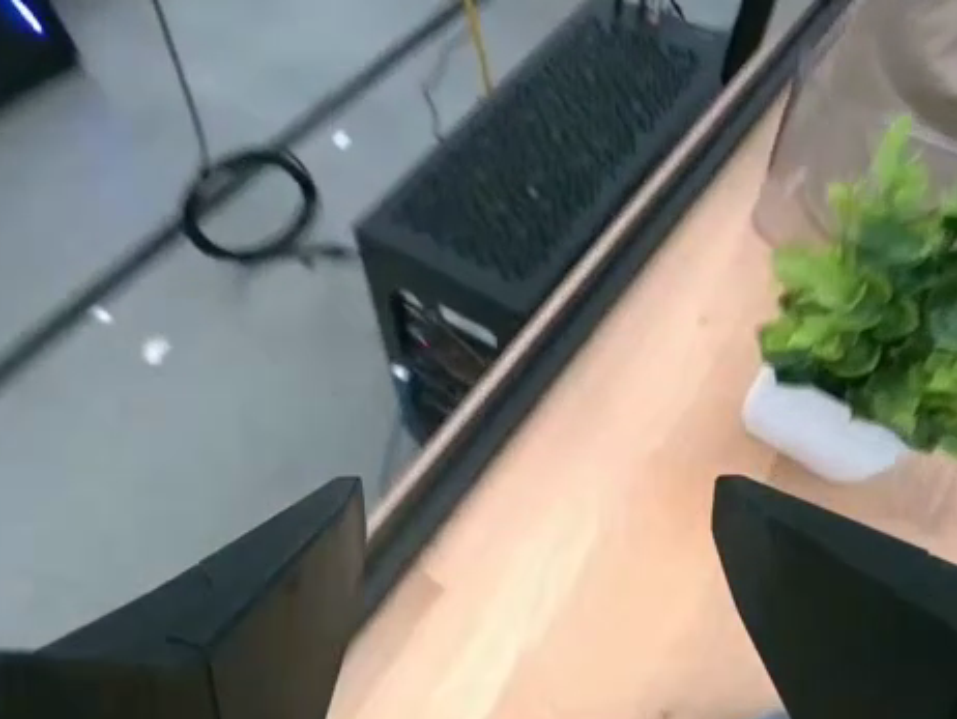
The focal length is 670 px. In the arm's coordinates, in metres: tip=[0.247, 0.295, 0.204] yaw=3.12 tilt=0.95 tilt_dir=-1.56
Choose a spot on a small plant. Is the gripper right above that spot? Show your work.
Small plant: at (916, 297)
Spot straight below the gripper: (520, 702)
Gap right in the picture ≈ 0.133 m
Gap up in the picture ≈ 0.099 m
Picture right, in the arm's axes = (cos(yaw), sin(yaw)) = (cos(3.12), sin(3.12)) = (-1.000, 0.022)
Picture up, in the arm's axes = (-sin(yaw), cos(yaw)) = (-0.022, -1.000)
Move = gap right * picture right + gap up * picture up = 0.133 * (-1.000, 0.022) + 0.099 * (-0.022, -1.000) = (-0.135, -0.096) m
New position = tip + move = (0.247, 0.295) + (-0.135, -0.096) = (0.112, 0.199) m
Distance to move = sqrt((-0.135)^2 + (-0.096)^2) = 0.166 m
Lined up (within 0.02 m)? 0.166 >= 0.02, so no
